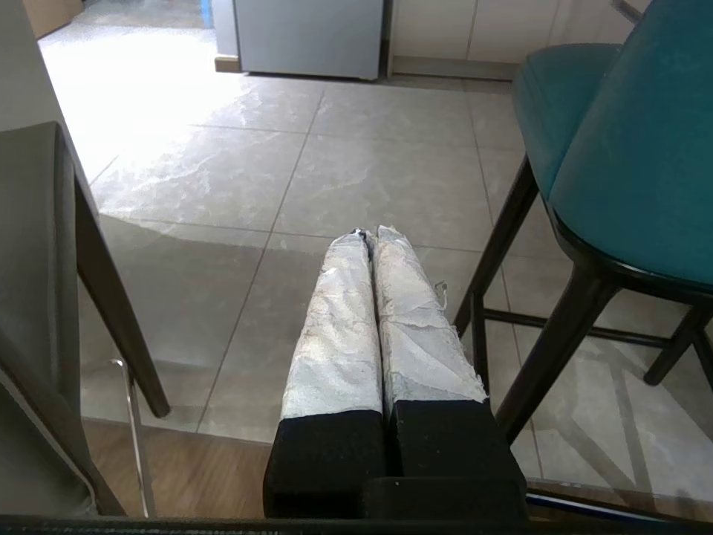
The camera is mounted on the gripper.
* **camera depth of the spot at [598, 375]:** 0.97 m
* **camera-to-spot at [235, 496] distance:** 0.75 m
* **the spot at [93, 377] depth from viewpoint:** 0.89 m
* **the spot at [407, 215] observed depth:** 1.36 m
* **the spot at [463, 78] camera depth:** 2.14 m
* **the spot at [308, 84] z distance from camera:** 2.04 m
